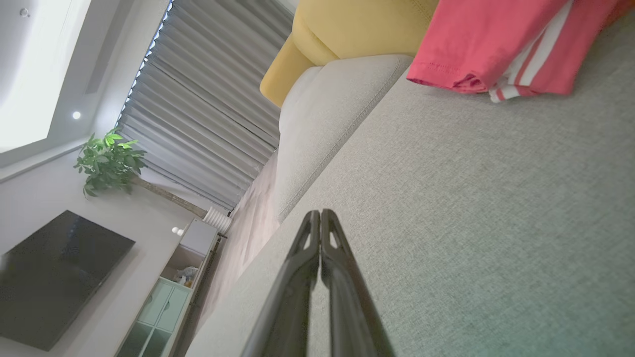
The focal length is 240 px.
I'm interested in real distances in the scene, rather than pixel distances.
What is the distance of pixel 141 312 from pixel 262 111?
2778 millimetres

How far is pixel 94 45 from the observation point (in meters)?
2.567

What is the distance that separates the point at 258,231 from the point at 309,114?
141.8 cm

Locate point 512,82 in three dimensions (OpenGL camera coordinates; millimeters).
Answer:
(136, 81, -166)

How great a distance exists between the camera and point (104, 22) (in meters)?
2.506

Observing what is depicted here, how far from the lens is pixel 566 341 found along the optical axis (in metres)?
0.098

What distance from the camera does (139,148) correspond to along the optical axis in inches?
120.38

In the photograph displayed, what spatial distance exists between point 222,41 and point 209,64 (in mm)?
329

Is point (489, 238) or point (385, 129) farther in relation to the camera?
point (385, 129)

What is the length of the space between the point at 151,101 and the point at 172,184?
1.244 metres

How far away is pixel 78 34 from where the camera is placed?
2246mm

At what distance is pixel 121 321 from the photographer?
2026mm

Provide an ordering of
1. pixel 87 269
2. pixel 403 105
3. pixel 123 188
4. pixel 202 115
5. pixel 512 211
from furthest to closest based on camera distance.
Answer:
1. pixel 202 115
2. pixel 123 188
3. pixel 87 269
4. pixel 403 105
5. pixel 512 211

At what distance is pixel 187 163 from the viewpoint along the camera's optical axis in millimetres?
3749

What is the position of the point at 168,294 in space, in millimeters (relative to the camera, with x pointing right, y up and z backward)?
(-1315, -856, -2123)

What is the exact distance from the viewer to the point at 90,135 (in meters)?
3.397

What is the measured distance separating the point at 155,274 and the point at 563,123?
3145mm

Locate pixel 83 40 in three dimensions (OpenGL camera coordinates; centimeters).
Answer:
(-245.7, 164.8, -240.5)

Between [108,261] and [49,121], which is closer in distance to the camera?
[108,261]

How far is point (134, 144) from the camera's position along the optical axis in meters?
3.188

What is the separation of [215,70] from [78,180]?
2129 millimetres

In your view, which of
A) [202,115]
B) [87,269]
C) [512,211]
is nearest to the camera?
[512,211]

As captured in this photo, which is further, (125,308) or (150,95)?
(150,95)
